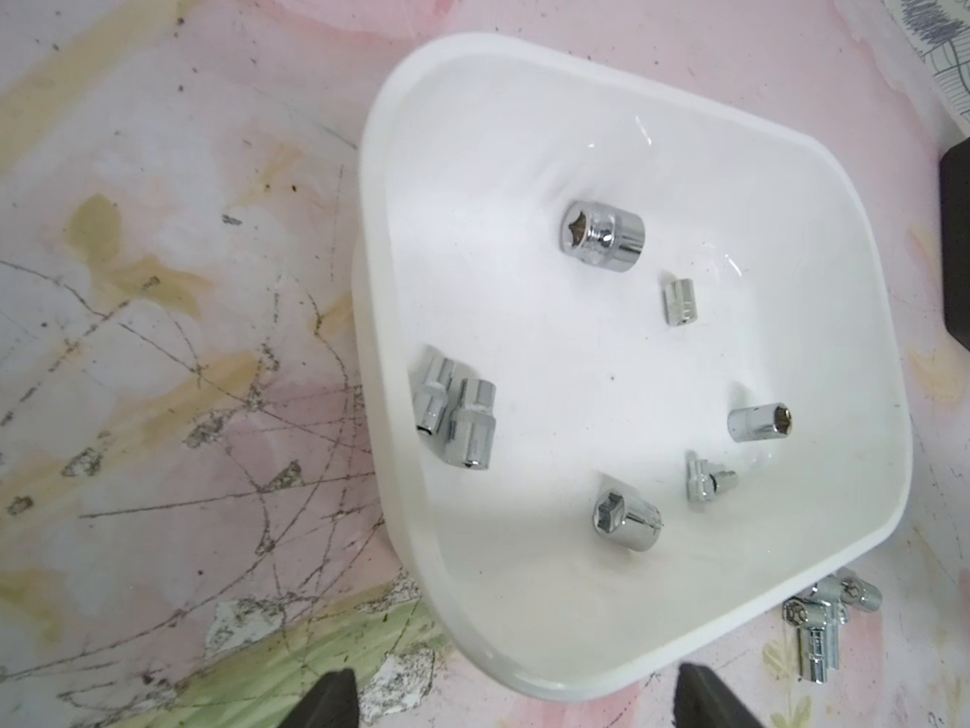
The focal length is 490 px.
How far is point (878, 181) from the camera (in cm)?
39.1
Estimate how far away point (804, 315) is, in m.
0.256
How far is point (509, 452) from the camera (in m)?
0.189
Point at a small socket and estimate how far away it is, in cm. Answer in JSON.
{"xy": [763, 422], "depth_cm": 25.0}
